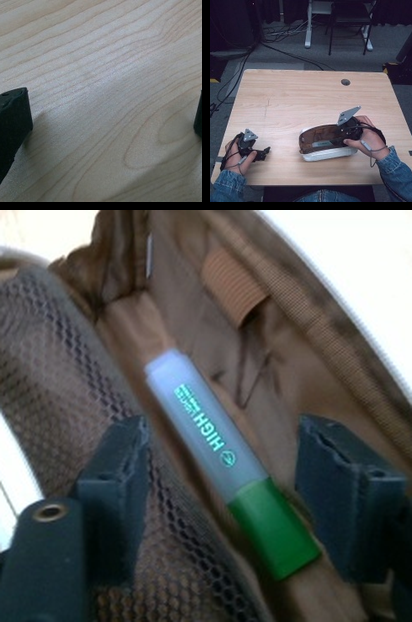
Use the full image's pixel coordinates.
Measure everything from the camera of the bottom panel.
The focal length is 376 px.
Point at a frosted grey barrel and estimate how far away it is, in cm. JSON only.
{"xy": [222, 476], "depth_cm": 17.3}
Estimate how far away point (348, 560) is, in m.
0.074
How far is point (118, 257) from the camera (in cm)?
18.6
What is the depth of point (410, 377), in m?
0.201
